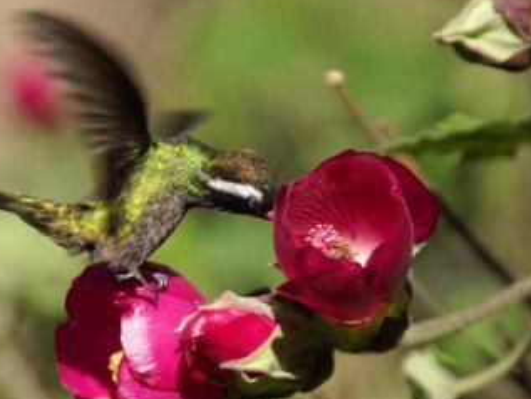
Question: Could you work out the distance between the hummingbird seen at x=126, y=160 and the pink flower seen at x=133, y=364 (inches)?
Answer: The distance is about 2.4 inches.

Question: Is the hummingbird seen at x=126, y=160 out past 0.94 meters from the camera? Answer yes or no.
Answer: no

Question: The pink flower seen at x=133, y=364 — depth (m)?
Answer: It's 0.478 meters away.

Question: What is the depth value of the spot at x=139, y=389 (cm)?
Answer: It's roughly 47.8 centimeters from the lens.

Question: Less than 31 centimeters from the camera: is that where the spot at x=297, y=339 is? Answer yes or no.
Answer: no

